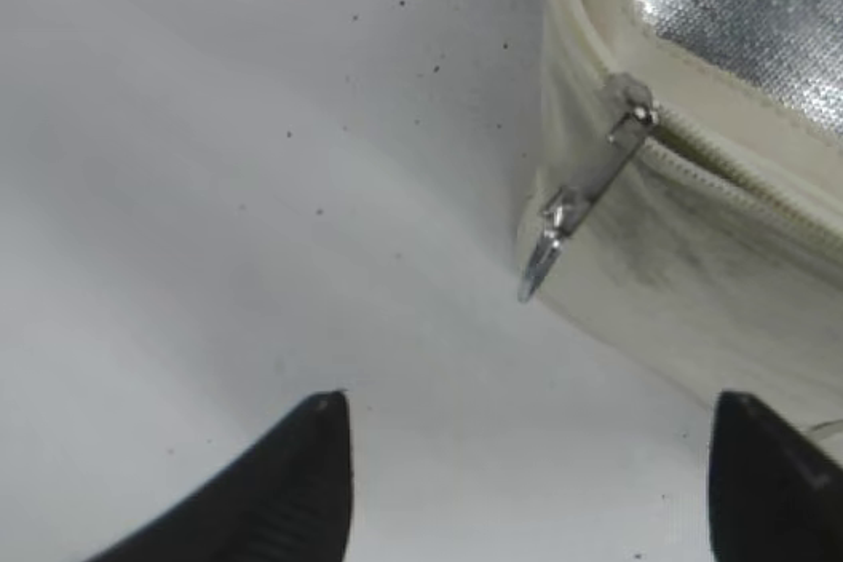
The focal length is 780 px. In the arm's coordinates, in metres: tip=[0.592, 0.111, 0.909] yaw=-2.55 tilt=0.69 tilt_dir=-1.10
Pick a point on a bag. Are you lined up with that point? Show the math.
Bag: at (775, 208)
Going straight down, the gripper lands at: (476, 482)
Gap right in the image ≈ 0.050 m
Gap up in the image ≈ 0.049 m
Image right, in the arm's axes = (cos(yaw), sin(yaw)) = (cos(-2.55), sin(-2.55)) = (-0.830, -0.558)
Image up, in the arm's axes = (-sin(yaw), cos(yaw)) = (0.558, -0.830)
Move = gap right * image right + gap up * image up = 0.050 * (-0.830, -0.558) + 0.049 * (0.558, -0.830) = (-0.014, -0.069) m
Target = tip + move = (0.592, 0.111) + (-0.014, -0.069) = (0.578, 0.042) m
Length of the move = sqrt((-0.014)^2 + (-0.069)^2) = 0.070 m
Lined up (within 0.02 m)? 0.070 >= 0.02, so no
